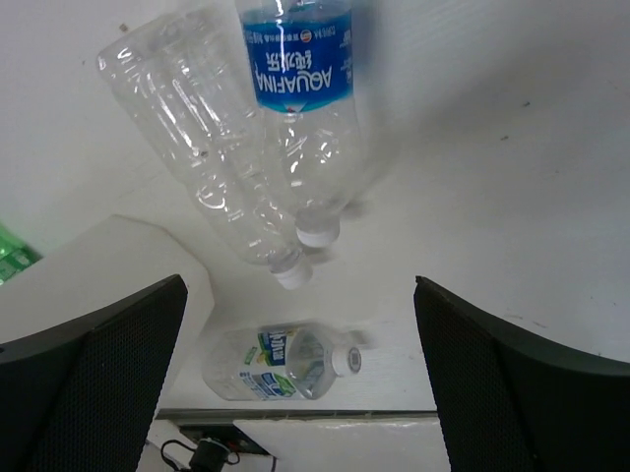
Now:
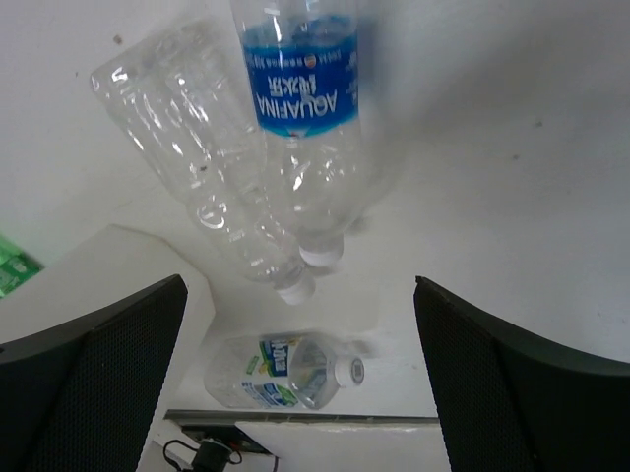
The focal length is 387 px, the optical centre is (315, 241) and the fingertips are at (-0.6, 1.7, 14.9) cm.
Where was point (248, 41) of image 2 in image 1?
[247, 19]
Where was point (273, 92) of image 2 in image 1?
[270, 68]
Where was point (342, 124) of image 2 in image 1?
[337, 101]
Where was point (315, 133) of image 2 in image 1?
[311, 108]
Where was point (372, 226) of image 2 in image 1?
[368, 211]
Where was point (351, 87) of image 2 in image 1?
[346, 64]
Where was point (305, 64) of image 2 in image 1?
[301, 39]
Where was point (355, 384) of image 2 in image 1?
[352, 373]
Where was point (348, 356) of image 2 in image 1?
[346, 345]
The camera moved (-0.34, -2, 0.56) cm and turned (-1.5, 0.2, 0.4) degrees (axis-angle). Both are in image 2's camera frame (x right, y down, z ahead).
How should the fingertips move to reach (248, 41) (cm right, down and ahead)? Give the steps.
Same point in image 1: (247, 19)
Lens distortion: small
Corrected for the turn = (247, 19) rotated by (1.5, -0.2, -0.4) degrees = (243, 6)
Shift in y = 6 - 41 = -35 px
Pixels from centre = 6 - 241 = -235 px
Depth = (focal length · move down - pixels from centre · move ahead) / shift = (387 · (-2) - (-235) · 0.56) / (-35) = (-774 - (-131.6)) / (-35) = -642.4 / (-35) = 18.4 cm
Right of the camera = (x - centre x) · depth / focal length = (248 - 315) · 18.4 / 387 = -3.2 cm
Down from the camera = (y - centre y) · depth / focal length = (41 - 241) · 18.4 / 387 = -9.5 cm
From the fingertips = (right, down, depth) - fingertips = (-3.2, -9.5, 18.4) - (-0.6, 1.7, 14.9) = (-2.6, -11.2, 3.5) cm
Between the fingers? no
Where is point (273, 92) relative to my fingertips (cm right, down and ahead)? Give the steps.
Same point in image 1: (270, 68)
Lens distortion: small
Corrected for the turn = (270, 68) rotated by (1.5, -0.2, -0.4) degrees = (267, 56)
Shift in y = 56 - 92 = -36 px
Pixels from centre = 56 - 241 = -185 px
Depth = (focal length · move down - pixels from centre · move ahead) / shift = (387 · (-2) - (-185) · 0.56) / (-36) = (-774 - (-103.6)) / (-36) = -670.4 / (-36) = 18.6 cm
Right of the camera = (x - centre x) · depth / focal length = (273 - 315) · 18.6 / 387 = -2.0 cm
Down from the camera = (y - centre y) · depth / focal length = (92 - 241) · 18.6 / 387 = -7.2 cm
From the fingertips = (right, down, depth) - fingertips = (-2.0, -7.2, 18.6) - (-0.6, 1.7, 14.9) = (-1.4, -8.9, 3.7) cm
Between the fingers? no
